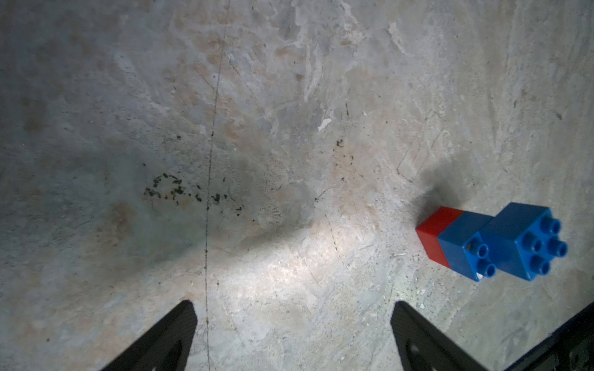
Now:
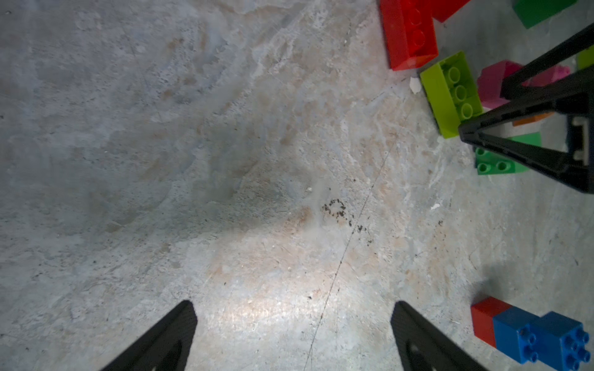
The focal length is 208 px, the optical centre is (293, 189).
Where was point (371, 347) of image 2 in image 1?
[290, 326]
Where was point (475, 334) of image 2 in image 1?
[429, 257]
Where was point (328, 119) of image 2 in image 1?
[90, 60]
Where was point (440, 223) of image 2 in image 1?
[339, 143]
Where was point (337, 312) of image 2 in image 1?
[224, 308]
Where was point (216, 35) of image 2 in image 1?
out of view
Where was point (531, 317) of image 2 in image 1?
[483, 221]
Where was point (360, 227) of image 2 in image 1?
[217, 197]
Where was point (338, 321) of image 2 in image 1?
[231, 317]
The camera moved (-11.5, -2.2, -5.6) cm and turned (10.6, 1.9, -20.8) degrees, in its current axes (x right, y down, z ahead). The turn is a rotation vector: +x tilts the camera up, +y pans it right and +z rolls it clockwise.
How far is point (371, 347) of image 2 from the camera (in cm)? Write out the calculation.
In image 1: (290, 326)
Lens distortion: small, but non-square pixels can throw off triangulation
Depth by eye ≈ 18.7 cm
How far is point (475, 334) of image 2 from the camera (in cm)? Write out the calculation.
In image 1: (429, 257)
Lens distortion: small, but non-square pixels can throw off triangulation
Depth by eye ≈ 21.8 cm
